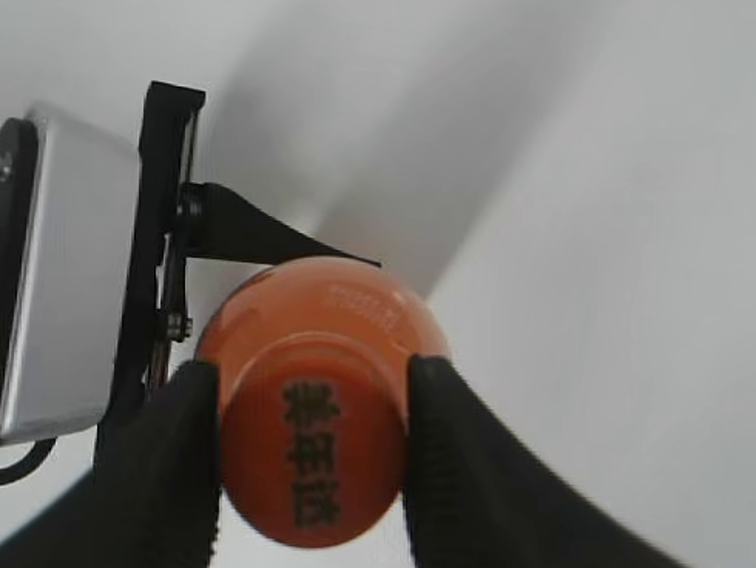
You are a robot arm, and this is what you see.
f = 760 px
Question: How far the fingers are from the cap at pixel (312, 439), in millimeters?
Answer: 8mm.

